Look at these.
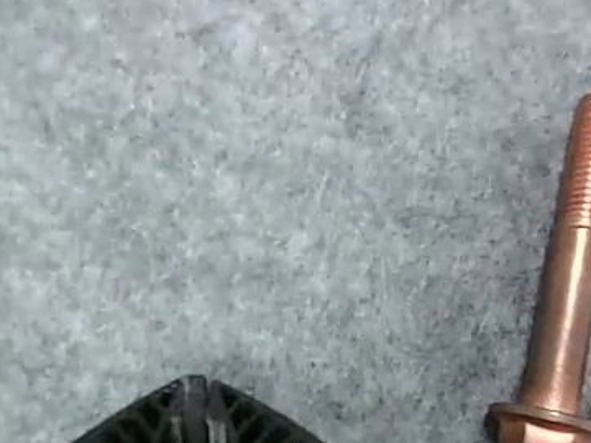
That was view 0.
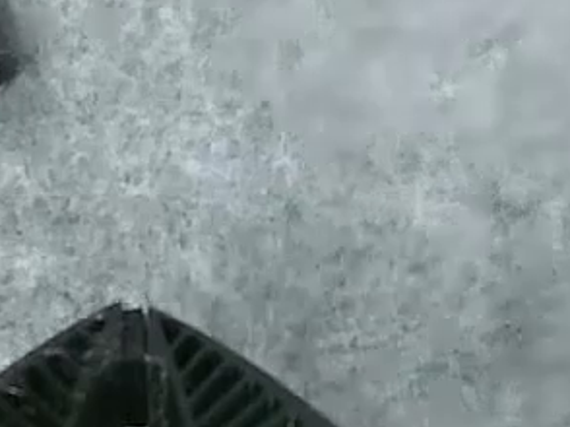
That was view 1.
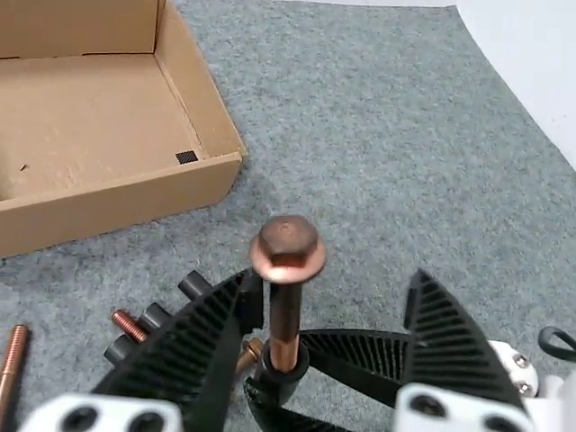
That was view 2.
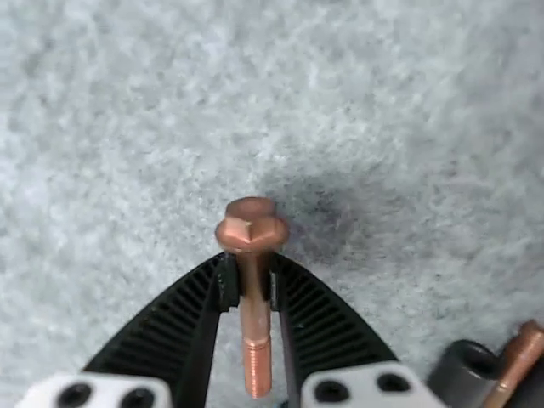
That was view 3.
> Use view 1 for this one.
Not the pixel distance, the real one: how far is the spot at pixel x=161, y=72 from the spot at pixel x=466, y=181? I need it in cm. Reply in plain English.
The estimated distance from the spot at pixel x=466, y=181 to the spot at pixel x=161, y=72 is 5.4 centimetres.
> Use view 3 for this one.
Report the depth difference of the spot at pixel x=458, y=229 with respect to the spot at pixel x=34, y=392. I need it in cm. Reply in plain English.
The depth of the spot at pixel x=458, y=229 exceeds that of the spot at pixel x=34, y=392 by 6.3 centimetres.
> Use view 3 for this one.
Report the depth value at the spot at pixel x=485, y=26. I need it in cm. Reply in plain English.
The camera is separated from the spot at pixel x=485, y=26 by 10.4 centimetres.
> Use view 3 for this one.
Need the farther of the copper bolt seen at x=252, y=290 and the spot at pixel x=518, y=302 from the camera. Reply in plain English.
Of the copper bolt seen at x=252, y=290 and the spot at pixel x=518, y=302, the more remote from the camera is the spot at pixel x=518, y=302.
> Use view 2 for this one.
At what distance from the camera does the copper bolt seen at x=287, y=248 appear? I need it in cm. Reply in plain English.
The copper bolt seen at x=287, y=248 is at a depth of 10.6 centimetres.
